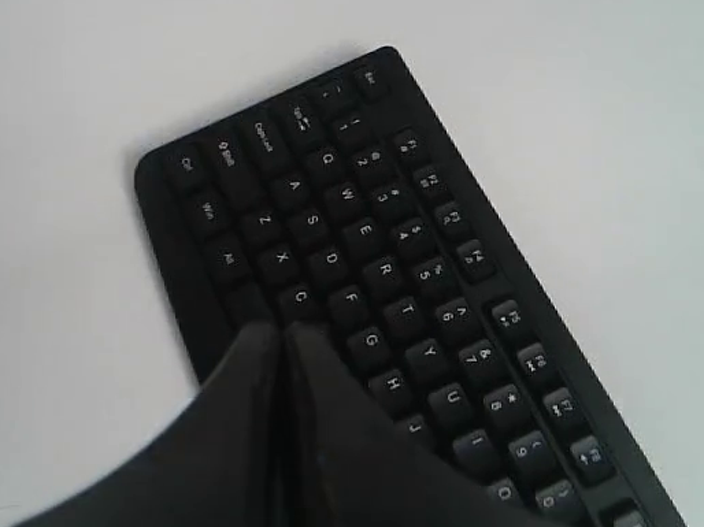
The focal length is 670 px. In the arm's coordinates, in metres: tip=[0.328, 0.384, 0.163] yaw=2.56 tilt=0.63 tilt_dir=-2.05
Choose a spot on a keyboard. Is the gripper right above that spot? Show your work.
Keyboard: at (329, 204)
Going straight down, the gripper lands at: (293, 406)
Gap right in the image ≈ 0.016 m
Gap up in the image ≈ 0.086 m
Image right, in the arm's axes = (cos(yaw), sin(yaw)) = (cos(2.56), sin(2.56)) = (-0.836, 0.549)
Image up, in the arm's axes = (-sin(yaw), cos(yaw)) = (-0.549, -0.836)
Move = gap right * image right + gap up * image up = 0.016 * (-0.836, 0.549) + 0.086 * (-0.549, -0.836) = (-0.061, -0.063) m
Target = tip + move = (0.328, 0.384) + (-0.061, -0.063) = (0.267, 0.321) m
Distance to move = sqrt((-0.061)^2 + (-0.063)^2) = 0.088 m
Lined up (within 0.02 m)? 0.088 >= 0.02, so no
